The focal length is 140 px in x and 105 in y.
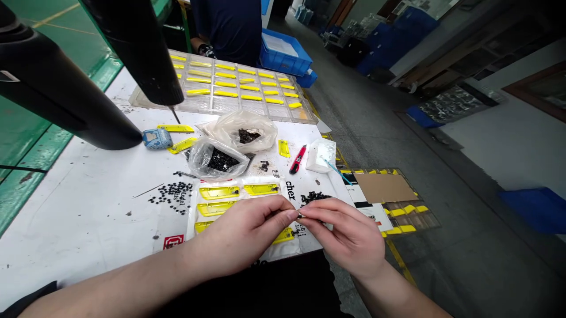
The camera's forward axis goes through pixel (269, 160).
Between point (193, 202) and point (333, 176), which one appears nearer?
point (193, 202)

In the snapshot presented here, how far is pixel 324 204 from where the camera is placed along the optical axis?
0.663ft

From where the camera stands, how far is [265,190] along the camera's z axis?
319 millimetres

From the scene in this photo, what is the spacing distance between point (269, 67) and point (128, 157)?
1432mm

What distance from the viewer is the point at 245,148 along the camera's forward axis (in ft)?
1.081

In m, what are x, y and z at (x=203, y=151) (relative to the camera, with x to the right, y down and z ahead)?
(-0.146, -0.026, 0.307)

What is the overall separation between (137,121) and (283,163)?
1.235 feet

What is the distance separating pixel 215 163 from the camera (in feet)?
1.047

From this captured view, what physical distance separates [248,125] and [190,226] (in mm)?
339

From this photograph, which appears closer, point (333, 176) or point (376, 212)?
point (333, 176)

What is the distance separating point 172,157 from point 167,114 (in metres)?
0.173

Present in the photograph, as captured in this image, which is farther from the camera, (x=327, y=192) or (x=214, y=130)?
(x=327, y=192)

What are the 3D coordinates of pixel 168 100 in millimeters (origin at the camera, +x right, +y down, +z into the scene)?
(-102, -81, 142)

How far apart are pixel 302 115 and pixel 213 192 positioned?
0.479 metres

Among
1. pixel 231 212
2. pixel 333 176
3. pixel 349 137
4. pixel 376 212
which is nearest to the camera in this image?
pixel 231 212

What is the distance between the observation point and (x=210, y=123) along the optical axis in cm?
35.6

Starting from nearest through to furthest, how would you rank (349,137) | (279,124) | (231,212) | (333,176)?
(231,212)
(333,176)
(279,124)
(349,137)

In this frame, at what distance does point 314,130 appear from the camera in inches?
19.46

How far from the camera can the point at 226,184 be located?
300 millimetres

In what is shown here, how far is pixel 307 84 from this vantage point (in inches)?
59.65

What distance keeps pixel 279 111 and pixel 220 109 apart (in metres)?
0.205

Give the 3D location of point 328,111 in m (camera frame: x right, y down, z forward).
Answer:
(0.853, -0.933, 2.003)

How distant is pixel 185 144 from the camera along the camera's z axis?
32.3cm
